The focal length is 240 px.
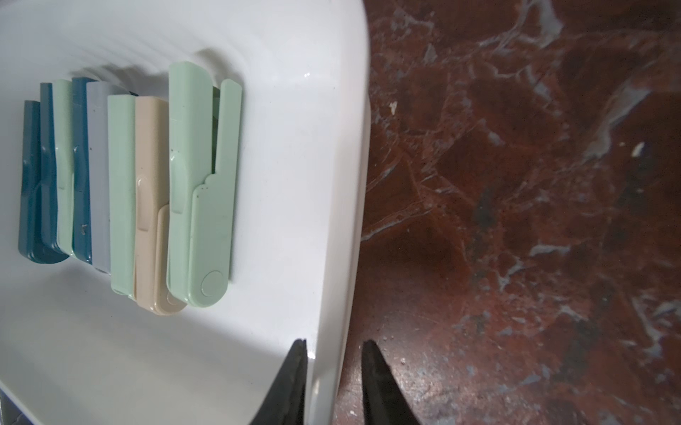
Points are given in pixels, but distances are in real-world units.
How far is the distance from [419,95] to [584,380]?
0.148m

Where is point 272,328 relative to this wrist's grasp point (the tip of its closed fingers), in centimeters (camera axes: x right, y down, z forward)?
(-4.2, 2.3, 6.9)

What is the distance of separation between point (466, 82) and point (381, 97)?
1.67 inches

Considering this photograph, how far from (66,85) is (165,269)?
0.162 m

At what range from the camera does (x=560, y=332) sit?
0.111m

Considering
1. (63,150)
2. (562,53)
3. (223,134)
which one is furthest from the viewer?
(63,150)

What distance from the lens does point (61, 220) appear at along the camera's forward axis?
8.15 inches

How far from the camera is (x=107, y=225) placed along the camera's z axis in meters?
0.179

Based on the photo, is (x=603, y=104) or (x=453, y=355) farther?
(x=453, y=355)

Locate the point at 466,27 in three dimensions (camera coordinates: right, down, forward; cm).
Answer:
(6.6, -8.7, 11.9)

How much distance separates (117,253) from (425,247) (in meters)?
0.215

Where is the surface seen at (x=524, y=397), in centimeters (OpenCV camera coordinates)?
(9.4, 8.4, 11.7)

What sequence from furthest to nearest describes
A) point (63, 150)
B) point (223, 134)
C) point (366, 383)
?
point (63, 150), point (223, 134), point (366, 383)

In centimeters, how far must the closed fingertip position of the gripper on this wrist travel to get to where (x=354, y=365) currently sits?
6.7

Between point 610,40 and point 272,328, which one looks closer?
point 610,40

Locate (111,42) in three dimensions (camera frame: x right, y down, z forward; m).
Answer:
(-0.141, -0.102, 0.152)

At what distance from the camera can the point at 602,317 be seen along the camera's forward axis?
0.105m

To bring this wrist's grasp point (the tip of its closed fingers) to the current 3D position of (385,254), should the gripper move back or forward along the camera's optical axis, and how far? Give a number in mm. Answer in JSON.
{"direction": "forward", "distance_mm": 44}

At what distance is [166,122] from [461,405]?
23.3 centimetres

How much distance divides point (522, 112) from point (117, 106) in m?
0.241

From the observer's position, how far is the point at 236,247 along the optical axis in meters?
0.173

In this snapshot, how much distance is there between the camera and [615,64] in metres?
0.100

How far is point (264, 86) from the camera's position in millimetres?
153

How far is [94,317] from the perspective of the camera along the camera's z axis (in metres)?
0.226

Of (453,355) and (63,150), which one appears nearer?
(453,355)

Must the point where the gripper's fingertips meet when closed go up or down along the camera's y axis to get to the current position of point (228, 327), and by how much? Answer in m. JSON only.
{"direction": "down", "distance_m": 0.029}

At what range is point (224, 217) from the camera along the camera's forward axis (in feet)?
0.540
